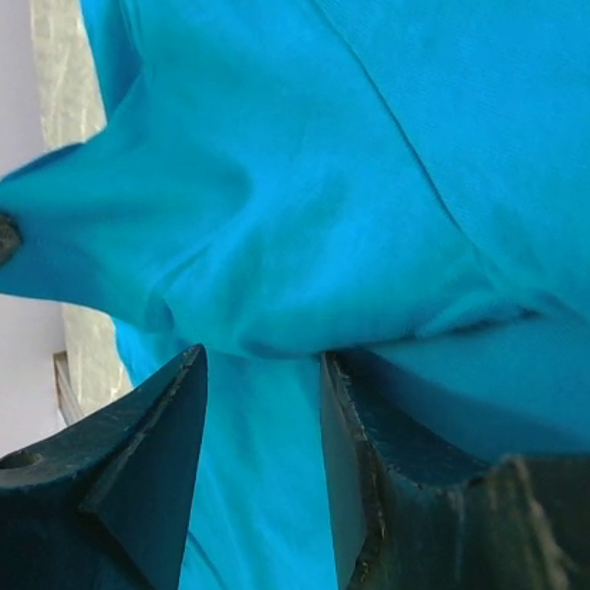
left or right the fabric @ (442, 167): Right.
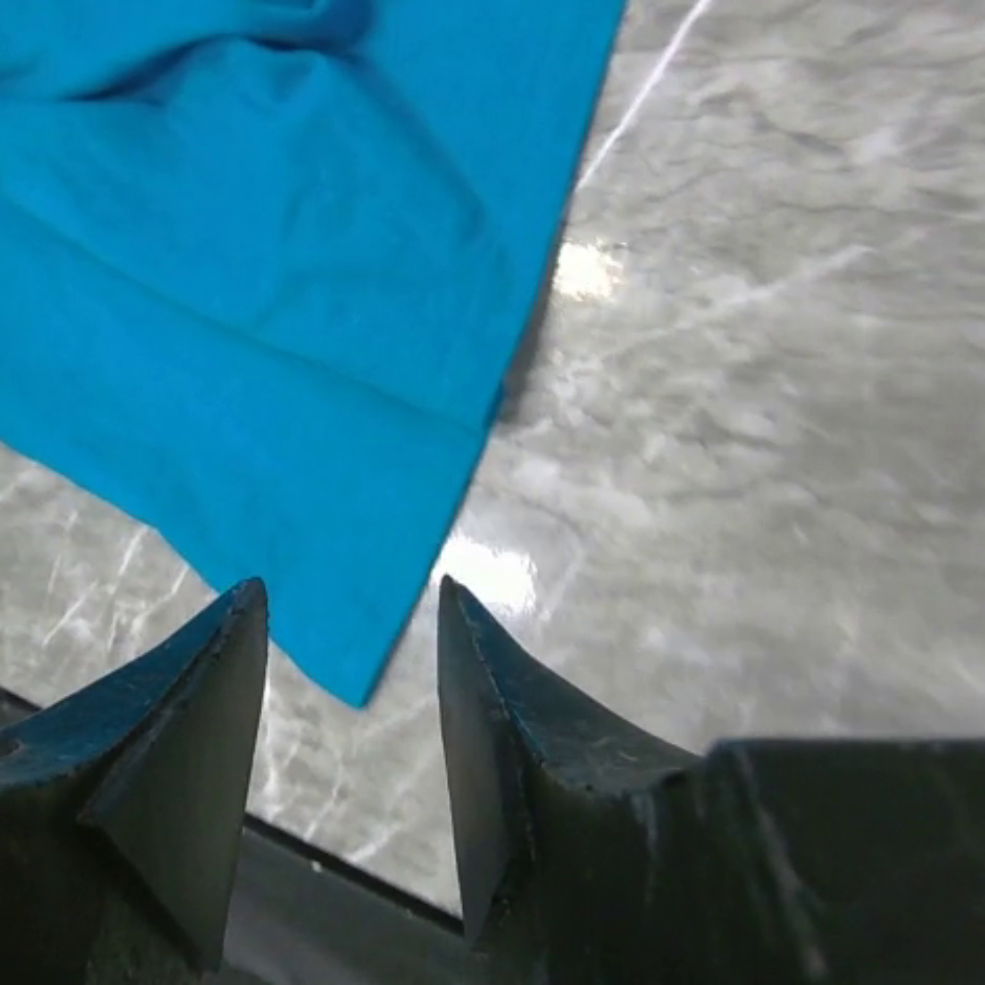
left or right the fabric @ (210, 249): Left.
